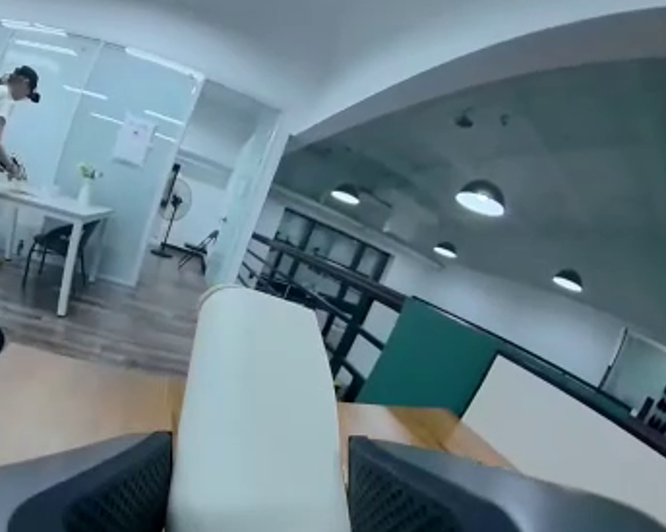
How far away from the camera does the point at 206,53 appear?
8.129 feet

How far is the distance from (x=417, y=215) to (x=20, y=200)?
19.416ft

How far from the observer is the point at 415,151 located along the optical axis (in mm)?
4591

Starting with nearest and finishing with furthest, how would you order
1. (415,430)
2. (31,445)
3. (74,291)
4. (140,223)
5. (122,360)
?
(31,445) < (415,430) < (122,360) < (74,291) < (140,223)

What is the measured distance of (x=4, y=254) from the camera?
1.687 metres

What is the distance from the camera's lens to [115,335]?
159.6cm

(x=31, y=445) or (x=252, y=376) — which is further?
(x=31, y=445)

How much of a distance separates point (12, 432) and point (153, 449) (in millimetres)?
298

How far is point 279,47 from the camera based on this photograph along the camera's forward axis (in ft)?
9.180

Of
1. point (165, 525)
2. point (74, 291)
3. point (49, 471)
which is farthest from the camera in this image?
point (74, 291)

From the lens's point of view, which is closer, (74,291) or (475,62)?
(475,62)

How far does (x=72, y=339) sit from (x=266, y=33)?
3394mm

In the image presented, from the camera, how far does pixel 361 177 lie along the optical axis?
5578mm

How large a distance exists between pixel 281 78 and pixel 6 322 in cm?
330.9

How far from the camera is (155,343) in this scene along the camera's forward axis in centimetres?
176.7

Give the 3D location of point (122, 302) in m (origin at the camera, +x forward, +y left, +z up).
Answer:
(2.115, 1.816, -0.298)

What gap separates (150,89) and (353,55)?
1952 millimetres

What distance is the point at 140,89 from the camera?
2271 millimetres

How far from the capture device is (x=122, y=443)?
6.0cm

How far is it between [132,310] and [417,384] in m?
2.279

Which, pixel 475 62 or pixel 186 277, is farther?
pixel 186 277

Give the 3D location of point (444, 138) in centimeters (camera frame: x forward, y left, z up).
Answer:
(393.3, -155.0, 172.6)

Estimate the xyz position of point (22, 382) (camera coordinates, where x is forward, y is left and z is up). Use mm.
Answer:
(214, 374, -139)
